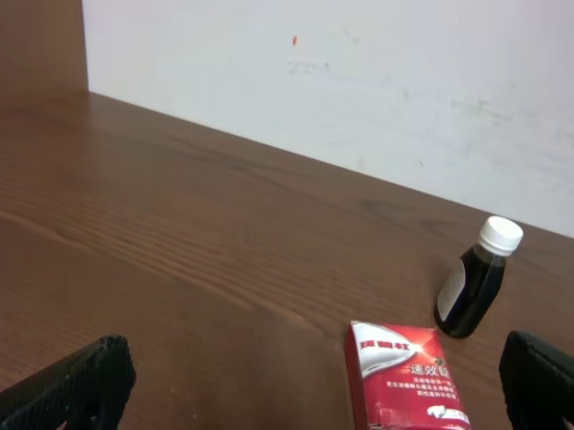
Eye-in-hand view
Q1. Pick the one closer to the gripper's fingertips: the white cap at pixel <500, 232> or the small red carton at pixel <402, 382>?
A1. The small red carton.

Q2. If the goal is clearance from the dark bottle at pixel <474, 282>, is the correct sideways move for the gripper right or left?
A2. Left.

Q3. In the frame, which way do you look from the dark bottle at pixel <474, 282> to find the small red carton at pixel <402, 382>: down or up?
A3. Down.

